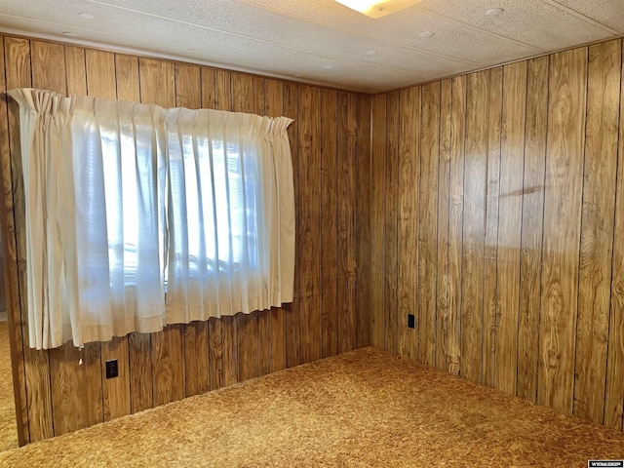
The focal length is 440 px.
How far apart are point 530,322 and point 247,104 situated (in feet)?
8.38

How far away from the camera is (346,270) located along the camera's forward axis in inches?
160

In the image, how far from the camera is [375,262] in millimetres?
4188

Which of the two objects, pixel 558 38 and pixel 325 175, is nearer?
pixel 558 38

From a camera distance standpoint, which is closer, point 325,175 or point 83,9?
point 83,9

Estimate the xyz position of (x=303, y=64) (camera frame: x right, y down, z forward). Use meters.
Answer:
(-0.06, -1.19, 3.11)

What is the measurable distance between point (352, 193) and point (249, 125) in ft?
3.98

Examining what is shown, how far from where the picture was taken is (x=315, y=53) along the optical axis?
2.84m

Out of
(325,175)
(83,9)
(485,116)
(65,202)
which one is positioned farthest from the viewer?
(325,175)

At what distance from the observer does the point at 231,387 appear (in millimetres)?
3350

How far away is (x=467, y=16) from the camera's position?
2.21 metres

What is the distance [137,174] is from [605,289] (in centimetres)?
296

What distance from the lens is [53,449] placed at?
2.53 meters

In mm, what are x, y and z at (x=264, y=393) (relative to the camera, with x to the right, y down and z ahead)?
(-347, 1169, 3252)

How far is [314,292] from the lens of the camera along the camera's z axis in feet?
12.6

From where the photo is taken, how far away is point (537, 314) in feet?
9.88

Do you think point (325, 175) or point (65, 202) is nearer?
point (65, 202)

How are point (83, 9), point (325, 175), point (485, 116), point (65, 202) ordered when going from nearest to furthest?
point (83, 9)
point (65, 202)
point (485, 116)
point (325, 175)

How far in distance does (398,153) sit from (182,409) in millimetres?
2658

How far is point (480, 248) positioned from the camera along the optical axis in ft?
11.0

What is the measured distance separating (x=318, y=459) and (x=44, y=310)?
174cm

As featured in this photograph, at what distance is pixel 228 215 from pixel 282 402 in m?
1.37

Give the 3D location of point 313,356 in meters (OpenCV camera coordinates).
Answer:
(0.01, 1.07, 3.88)
